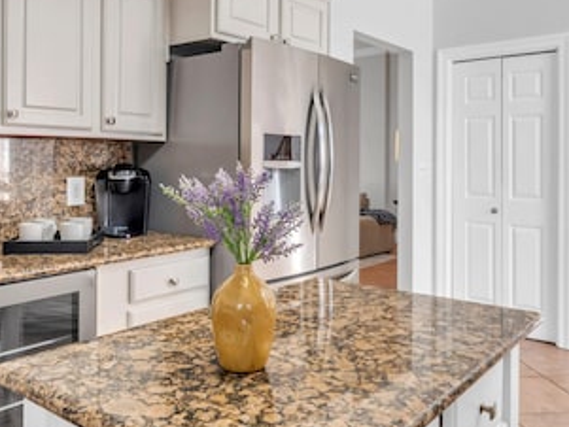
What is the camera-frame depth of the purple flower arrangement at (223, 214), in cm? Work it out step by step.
Edges: (181, 174), (275, 260)
True size across the line of sight ~ 22.3 cm
Size in pixels = sqrt((275 - 181)**2 + (260 - 174)**2) = 127 px
Focal length ~ 560 px
Depth = focal length * true size / size in pixels = 560 * 22.3 / 127 = 98.3 cm
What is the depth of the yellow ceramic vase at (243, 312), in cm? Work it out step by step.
Edges: (243, 263), (243, 373)
True size across the line of sight ~ 18.7 cm
Size in pixels = 373 - 263 = 110 px
Depth = focal length * true size / size in pixels = 560 * 18.7 / 110 = 95.2 cm
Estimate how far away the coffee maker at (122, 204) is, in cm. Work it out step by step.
Edges: (122, 163), (122, 237)
True size across the line of sight ~ 36.3 cm
Size in pixels = 237 - 163 = 74 px
Depth = focal length * true size / size in pixels = 560 * 36.3 / 74 = 274.7 cm
